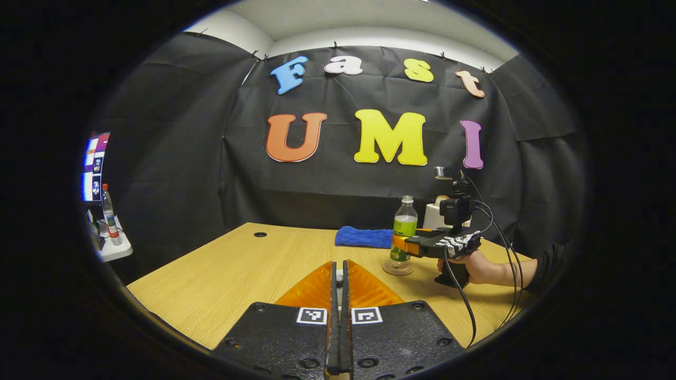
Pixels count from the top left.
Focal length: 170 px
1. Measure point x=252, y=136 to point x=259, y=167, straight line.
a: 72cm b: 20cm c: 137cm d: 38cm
b
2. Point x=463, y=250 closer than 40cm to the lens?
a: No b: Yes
b
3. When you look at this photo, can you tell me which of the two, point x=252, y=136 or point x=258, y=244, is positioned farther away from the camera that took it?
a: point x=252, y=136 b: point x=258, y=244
a
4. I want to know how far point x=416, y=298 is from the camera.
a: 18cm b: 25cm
b
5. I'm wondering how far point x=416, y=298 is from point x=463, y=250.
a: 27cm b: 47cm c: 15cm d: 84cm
c
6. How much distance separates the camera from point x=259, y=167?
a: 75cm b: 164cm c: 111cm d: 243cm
a
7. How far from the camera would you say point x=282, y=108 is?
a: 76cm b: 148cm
a
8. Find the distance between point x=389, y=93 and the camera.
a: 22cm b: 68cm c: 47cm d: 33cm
b
